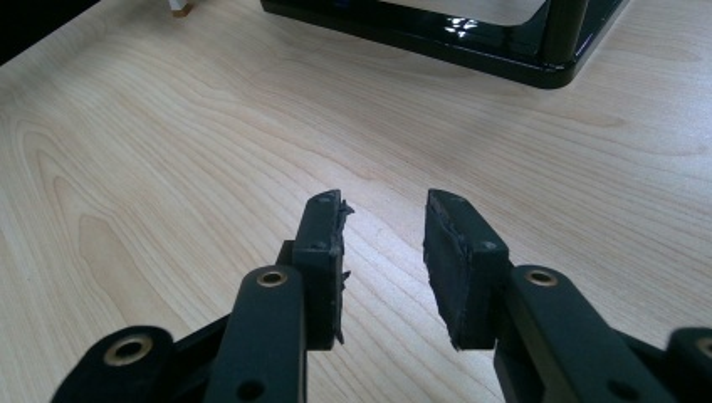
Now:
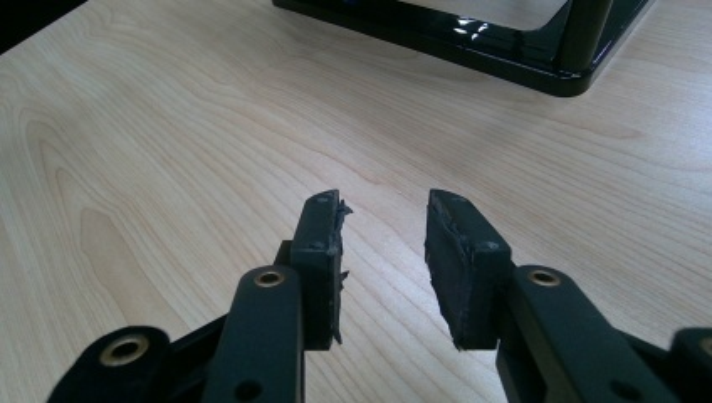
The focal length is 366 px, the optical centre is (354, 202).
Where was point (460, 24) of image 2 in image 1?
[448, 22]
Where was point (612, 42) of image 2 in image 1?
[593, 34]
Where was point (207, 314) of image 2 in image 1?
[207, 314]
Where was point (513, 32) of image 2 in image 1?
[500, 29]
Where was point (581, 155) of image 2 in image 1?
[567, 144]
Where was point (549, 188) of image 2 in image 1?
[537, 177]
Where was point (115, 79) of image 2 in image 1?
[109, 88]
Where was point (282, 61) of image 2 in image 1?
[274, 64]
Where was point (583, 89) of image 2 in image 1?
[567, 81]
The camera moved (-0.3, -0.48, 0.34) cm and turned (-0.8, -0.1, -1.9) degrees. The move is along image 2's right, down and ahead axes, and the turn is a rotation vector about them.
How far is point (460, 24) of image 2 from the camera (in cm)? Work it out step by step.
Same point in image 1: (448, 22)
Lens distortion: small
Without the rotation = (448, 22) rotated by (0.8, 0.1, 1.9) degrees = (455, 19)
Disparity in x = 455 - 460 = -5 px, too small to triangulate
Depth by eye ~ 23.1 cm
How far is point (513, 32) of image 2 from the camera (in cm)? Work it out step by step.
Same point in image 1: (500, 29)
Lens distortion: small
Without the rotation = (500, 29) rotated by (0.8, 0.1, 1.9) degrees = (507, 28)
Disparity in x = 507 - 513 = -6 px, too small to triangulate
Depth by eye ~ 21.5 cm
